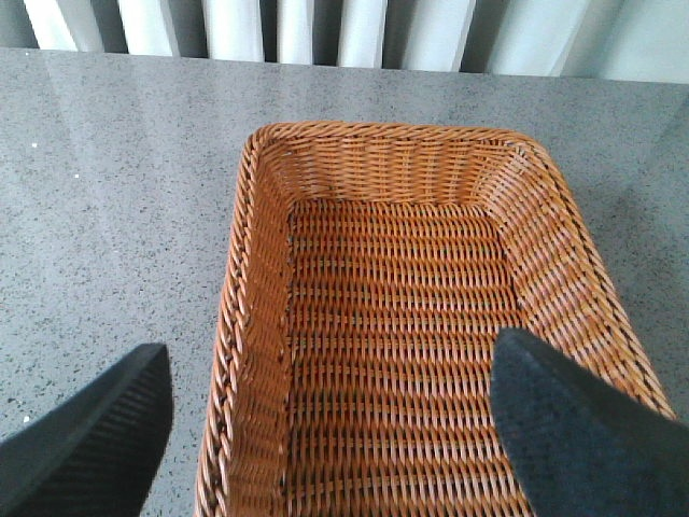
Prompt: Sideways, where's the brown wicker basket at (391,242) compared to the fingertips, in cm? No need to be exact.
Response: Probably 4 centimeters to the right.

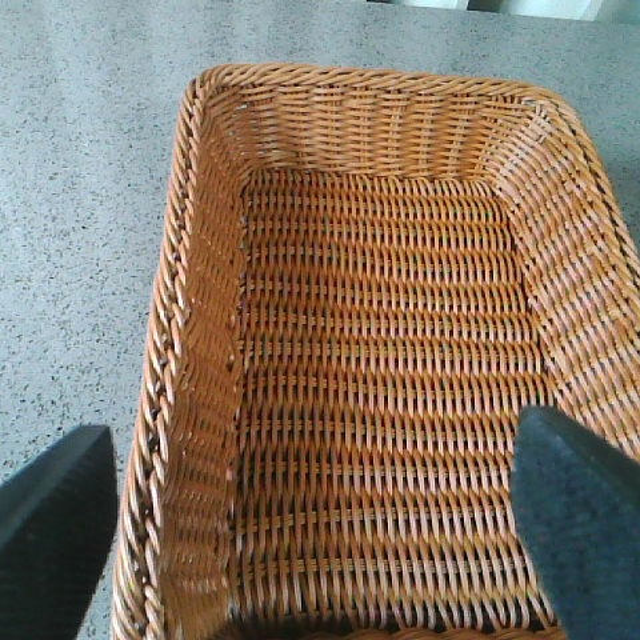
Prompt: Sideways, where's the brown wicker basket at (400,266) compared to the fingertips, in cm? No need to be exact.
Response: Probably 5 centimeters to the right.

